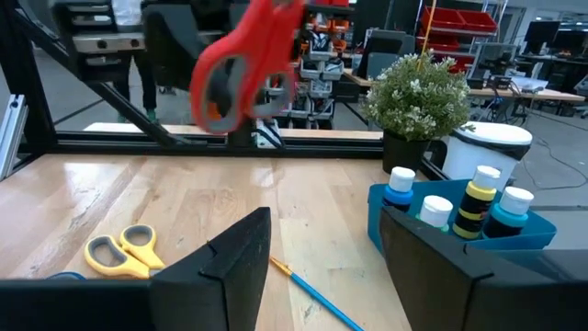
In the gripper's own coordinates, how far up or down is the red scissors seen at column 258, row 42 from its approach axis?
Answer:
63 mm up.
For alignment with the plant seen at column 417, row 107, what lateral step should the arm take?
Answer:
181 mm to the right.
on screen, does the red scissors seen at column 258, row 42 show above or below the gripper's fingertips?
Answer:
Above.
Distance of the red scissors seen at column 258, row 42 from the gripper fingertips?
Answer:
~103 mm.
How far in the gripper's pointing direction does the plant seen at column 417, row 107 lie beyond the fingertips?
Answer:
~379 mm.
